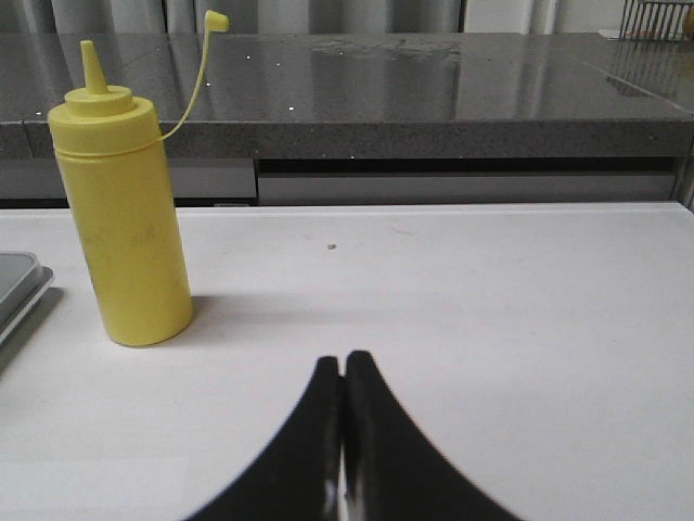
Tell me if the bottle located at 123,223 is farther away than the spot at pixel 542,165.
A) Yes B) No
B

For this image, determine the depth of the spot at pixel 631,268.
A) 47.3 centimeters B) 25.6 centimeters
A

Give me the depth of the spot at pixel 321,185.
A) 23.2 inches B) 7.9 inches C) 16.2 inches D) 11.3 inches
A

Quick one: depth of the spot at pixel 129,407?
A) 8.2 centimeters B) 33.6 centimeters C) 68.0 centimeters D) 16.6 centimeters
B

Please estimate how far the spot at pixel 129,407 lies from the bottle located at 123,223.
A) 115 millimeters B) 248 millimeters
A

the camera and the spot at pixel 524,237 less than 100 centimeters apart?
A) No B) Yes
B

